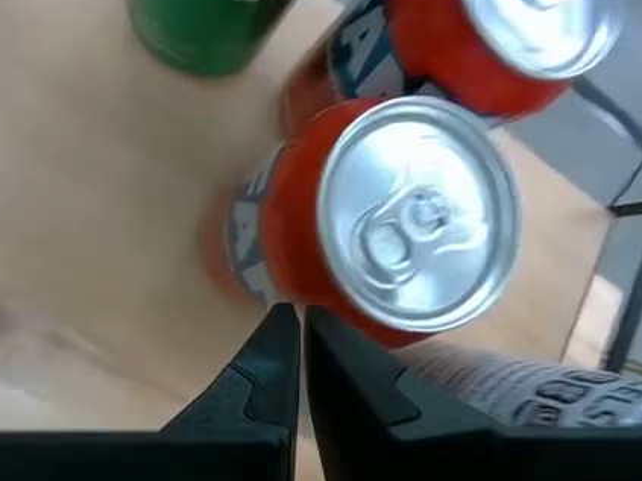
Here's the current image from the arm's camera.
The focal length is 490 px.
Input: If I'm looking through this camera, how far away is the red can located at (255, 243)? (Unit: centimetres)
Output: Roughly 13.4 cm.
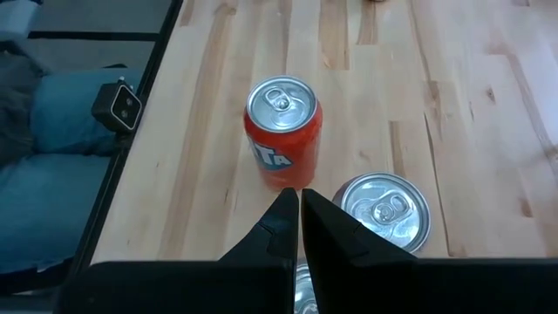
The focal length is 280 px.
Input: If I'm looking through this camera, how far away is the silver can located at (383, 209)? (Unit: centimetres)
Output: Roughly 17.6 cm.
